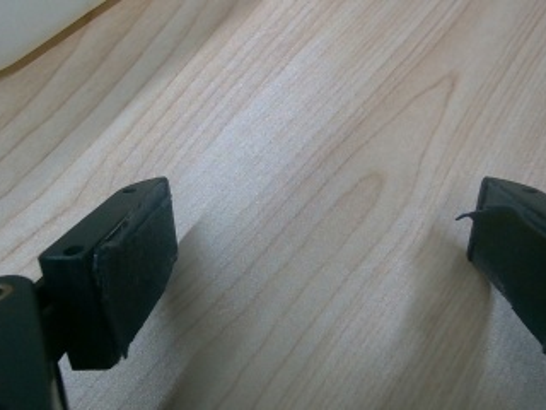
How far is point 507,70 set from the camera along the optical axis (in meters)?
0.124

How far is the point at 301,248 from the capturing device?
0.334 ft

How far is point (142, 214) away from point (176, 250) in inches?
1.05

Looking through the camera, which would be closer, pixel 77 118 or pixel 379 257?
pixel 379 257

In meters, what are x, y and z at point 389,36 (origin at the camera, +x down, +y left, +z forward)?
(-0.062, -0.043, 0.133)

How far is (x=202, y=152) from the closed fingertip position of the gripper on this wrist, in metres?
0.043

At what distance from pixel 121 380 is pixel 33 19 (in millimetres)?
119

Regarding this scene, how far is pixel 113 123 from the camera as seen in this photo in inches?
4.82

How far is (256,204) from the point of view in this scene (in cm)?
10.8

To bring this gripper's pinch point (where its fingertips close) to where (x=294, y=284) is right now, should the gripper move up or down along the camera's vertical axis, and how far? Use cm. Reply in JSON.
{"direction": "down", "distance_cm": 1.9}

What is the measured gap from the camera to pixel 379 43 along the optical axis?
13.1 cm

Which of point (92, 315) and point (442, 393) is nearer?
point (92, 315)

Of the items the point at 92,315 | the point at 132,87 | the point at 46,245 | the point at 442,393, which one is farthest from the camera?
the point at 132,87

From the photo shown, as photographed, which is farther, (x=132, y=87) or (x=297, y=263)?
(x=132, y=87)

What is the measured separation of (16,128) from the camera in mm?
123

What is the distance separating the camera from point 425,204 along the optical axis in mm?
105

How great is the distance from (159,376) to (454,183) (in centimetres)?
9.6

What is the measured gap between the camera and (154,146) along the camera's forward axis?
0.387 ft

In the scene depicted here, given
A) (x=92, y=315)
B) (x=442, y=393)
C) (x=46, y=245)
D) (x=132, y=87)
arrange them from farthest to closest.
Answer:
1. (x=132, y=87)
2. (x=46, y=245)
3. (x=442, y=393)
4. (x=92, y=315)

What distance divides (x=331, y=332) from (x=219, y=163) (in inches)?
2.31

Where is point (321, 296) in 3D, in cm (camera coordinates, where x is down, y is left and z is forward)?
(2.4, -1.3, 9.6)

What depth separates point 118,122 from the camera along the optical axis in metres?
0.123

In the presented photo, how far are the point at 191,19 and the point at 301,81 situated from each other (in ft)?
0.166

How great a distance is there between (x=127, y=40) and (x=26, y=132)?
47 mm

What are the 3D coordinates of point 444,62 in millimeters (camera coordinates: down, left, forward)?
(-50, -60, 126)

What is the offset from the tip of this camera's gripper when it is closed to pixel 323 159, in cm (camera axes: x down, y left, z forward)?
(-1.6, 0.1, 0.2)

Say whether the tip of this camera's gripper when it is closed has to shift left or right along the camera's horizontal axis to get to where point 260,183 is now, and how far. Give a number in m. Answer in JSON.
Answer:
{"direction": "left", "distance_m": 0.020}
